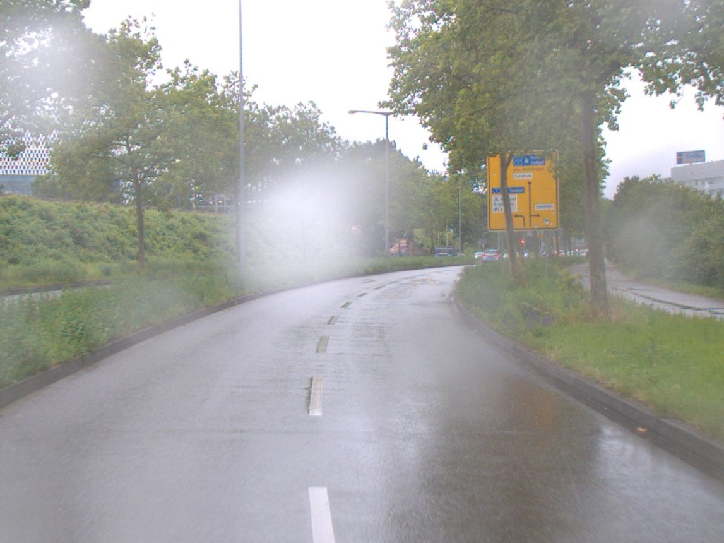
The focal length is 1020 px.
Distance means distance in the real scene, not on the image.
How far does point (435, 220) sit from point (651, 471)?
3517 centimetres

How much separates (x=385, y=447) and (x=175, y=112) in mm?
39864

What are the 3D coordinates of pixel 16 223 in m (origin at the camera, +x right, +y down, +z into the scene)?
(-24.44, -3.23, 71.19)

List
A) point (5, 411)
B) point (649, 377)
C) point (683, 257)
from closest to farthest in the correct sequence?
point (5, 411) → point (649, 377) → point (683, 257)

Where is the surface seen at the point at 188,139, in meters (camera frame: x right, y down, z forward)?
(-7.85, -5.69, 45.70)

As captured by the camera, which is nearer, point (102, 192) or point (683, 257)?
point (683, 257)

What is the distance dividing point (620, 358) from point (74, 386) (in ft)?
20.6

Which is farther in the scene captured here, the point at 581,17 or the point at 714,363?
the point at 581,17

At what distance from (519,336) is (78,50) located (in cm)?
2475

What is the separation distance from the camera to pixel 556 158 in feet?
136

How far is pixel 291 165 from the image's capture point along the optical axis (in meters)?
66.9

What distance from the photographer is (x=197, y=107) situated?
1882 inches

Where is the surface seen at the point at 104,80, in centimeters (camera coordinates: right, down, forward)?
(-880, -622, 3444)

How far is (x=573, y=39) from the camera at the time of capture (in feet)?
56.5

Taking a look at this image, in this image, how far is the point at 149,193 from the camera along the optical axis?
51981mm

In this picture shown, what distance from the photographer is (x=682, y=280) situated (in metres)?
37.8

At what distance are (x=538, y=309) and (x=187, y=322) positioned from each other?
6941 millimetres

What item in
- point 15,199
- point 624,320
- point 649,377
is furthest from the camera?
point 15,199

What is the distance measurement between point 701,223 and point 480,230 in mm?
8561

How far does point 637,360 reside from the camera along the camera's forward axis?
11.6 metres

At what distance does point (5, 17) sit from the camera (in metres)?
31.2

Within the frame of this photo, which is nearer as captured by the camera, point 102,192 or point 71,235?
point 102,192

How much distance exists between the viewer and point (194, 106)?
47.9 metres
